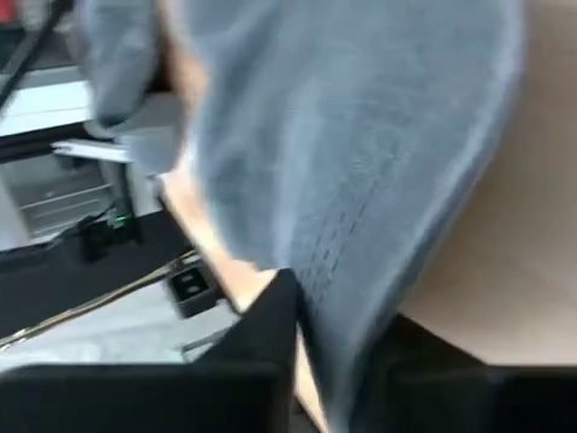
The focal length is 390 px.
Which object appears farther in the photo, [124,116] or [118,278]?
[118,278]

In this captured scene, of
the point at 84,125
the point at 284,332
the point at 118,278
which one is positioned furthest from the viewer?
the point at 118,278

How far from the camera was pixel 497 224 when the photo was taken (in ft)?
0.394

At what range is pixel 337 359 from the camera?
81 millimetres

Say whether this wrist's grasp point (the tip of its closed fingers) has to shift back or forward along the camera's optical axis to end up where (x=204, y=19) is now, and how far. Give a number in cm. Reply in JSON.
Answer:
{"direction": "forward", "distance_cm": 9.9}

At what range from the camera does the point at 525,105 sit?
0.335ft

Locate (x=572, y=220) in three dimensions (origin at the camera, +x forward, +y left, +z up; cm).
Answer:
(10.2, -7.3, -0.1)

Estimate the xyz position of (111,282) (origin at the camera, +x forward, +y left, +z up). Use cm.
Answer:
(256.9, 120.2, -44.4)

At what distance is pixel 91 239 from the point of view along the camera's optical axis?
801 millimetres

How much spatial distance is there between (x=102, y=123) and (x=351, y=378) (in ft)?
1.171

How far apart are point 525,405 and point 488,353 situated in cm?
12.0

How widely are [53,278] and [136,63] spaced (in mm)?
2735

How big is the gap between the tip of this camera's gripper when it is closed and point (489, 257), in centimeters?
6.0

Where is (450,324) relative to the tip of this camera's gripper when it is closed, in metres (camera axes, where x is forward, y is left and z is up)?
(0.041, -0.056, -0.022)

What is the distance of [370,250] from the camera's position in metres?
0.084

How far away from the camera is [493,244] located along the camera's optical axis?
12.3cm

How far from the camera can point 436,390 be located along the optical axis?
0.160 feet

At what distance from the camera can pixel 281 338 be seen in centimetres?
6.7

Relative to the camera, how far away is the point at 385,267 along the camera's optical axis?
0.080 meters

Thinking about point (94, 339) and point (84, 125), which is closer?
point (84, 125)

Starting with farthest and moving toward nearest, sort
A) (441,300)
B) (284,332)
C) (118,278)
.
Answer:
(118,278), (441,300), (284,332)

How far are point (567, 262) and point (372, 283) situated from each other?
63mm

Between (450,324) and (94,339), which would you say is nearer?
(450,324)

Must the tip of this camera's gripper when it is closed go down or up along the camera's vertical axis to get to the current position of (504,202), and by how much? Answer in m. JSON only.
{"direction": "up", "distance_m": 0.023}

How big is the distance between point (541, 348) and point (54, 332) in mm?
2756

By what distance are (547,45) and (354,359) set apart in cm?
8.5

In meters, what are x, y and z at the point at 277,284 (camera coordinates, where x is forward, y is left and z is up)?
(0.092, 0.003, -0.016)
